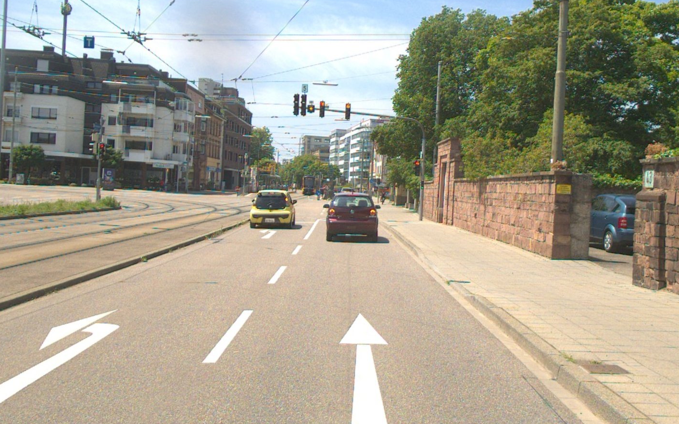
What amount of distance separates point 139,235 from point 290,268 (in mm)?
8576

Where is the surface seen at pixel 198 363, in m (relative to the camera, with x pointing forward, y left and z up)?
(6.87, 1.23, -1.27)

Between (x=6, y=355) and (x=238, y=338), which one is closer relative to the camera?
(x=6, y=355)

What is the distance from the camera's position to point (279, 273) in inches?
564

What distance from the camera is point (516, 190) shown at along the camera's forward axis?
21956 mm

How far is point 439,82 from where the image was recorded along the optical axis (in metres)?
51.4

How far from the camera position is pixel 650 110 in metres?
39.7

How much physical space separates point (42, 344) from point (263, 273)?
6776 millimetres

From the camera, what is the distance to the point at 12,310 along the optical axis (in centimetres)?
977

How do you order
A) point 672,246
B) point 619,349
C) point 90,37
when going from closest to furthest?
point 619,349 < point 672,246 < point 90,37

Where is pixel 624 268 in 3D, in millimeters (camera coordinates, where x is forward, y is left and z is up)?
(16062, -5949, -1126)

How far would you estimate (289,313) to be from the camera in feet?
31.7

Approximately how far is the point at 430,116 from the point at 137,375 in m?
47.2

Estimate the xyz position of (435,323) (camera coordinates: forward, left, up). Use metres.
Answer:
(9.18, -1.14, -1.26)

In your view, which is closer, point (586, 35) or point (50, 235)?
point (50, 235)

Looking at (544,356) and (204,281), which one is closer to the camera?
(544,356)

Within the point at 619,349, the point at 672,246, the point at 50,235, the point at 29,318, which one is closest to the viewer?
the point at 619,349

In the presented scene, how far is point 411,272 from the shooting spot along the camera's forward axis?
14751 mm

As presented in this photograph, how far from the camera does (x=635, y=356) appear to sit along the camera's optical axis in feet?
22.4

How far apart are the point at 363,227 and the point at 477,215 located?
6.32m

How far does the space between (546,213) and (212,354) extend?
42.1ft

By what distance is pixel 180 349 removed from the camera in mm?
7490

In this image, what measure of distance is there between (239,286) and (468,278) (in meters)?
4.02
